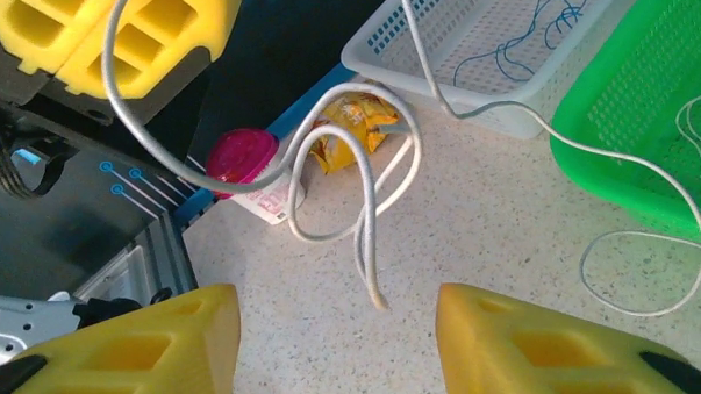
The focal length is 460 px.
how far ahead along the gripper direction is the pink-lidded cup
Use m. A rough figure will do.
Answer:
approximately 0.39 m
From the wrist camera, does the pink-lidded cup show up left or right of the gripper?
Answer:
left
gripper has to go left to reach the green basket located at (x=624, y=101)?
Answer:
no
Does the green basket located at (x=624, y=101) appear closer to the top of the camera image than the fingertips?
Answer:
yes
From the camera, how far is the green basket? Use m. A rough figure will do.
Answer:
approximately 0.37 m
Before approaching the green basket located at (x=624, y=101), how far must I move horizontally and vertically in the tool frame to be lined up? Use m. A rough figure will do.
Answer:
0.24 m to the right, then 0.06 m down
